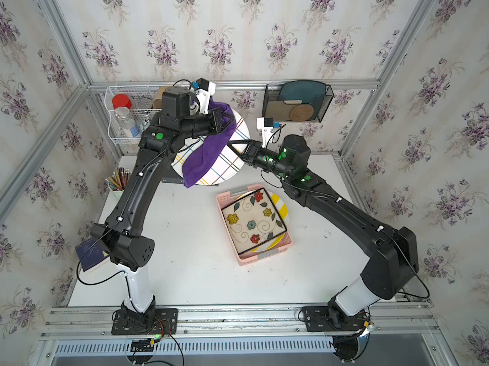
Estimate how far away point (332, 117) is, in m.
1.103
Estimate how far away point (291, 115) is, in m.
0.994
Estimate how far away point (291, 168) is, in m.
0.586
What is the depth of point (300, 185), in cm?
57.4
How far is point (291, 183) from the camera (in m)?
0.593
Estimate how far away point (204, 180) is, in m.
0.685
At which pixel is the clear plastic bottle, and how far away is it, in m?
(122, 113), 0.865 m
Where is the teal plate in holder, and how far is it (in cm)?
(309, 91), 94.1 cm
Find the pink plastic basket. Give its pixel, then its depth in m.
(229, 196), 0.985 m
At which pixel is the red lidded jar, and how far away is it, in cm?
(118, 100), 92.2 cm
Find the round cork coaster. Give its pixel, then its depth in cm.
(299, 113), 99.0 cm
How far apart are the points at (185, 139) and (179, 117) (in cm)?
5.3
